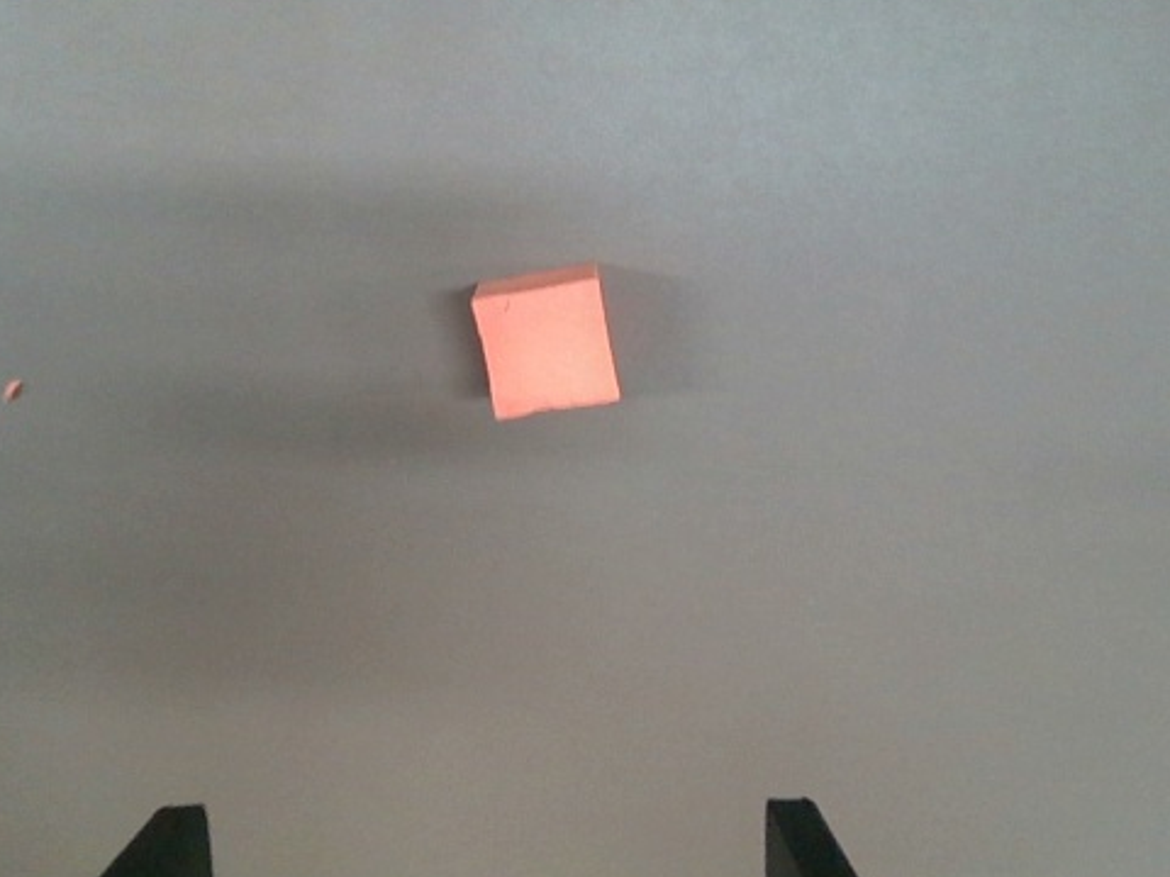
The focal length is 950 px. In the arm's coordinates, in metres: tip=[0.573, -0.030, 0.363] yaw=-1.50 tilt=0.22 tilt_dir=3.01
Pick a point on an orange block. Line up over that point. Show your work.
Orange block: at (542, 317)
Spot straight below the gripper: (551, 386)
Error right in the picture: about -0.005 m
Error up in the picture: about 0.033 m
Picture right, in the arm's axes = (cos(yaw), sin(yaw)) = (cos(-1.50), sin(-1.50)) = (0.071, -0.997)
Picture up, in the arm's axes = (-sin(yaw), cos(yaw)) = (0.997, 0.071)
Move = error right * picture right + error up * picture up = -0.005 * (0.071, -0.997) + 0.033 * (0.997, 0.071) = (0.033, 0.007) m
Goal = tip + move = (0.573, -0.030) + (0.033, 0.007) = (0.606, -0.023) m
Length of the move = sqrt(0.033^2 + 0.007^2) = 0.034 m
Already lined up (within 0.02 m)? 0.034 >= 0.02, so no
